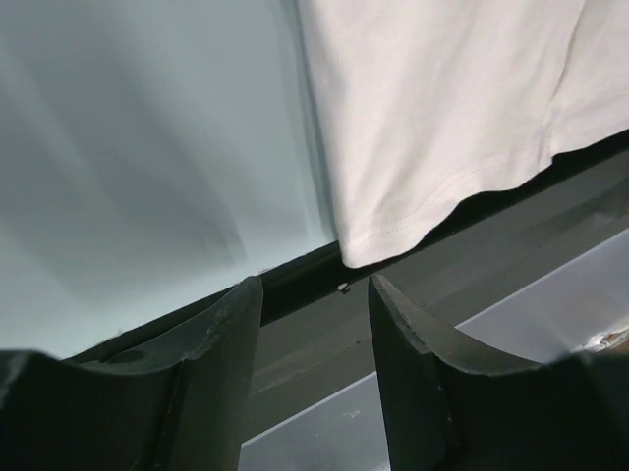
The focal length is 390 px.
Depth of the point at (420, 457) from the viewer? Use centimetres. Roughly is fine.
Approx. 8cm
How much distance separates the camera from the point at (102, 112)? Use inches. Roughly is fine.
Approx. 4in
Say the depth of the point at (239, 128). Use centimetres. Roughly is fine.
Approx. 12cm
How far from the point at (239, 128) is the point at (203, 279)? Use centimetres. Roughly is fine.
Approx. 7cm
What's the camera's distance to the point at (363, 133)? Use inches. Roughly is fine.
Approx. 6in
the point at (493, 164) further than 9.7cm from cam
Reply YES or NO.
YES
